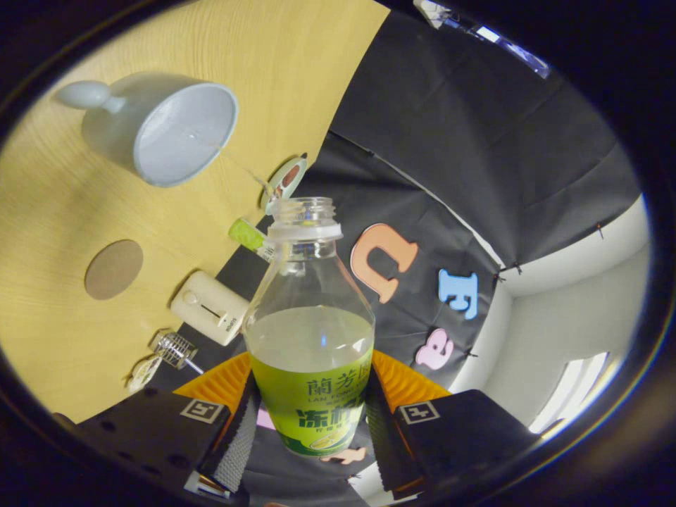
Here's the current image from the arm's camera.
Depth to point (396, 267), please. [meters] 0.932 m
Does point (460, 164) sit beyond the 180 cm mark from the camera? no
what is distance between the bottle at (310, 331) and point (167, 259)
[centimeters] 44.4 cm
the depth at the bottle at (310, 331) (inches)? 3.5 in
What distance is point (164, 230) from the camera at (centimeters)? 31.4 cm
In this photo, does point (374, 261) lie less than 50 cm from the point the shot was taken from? no
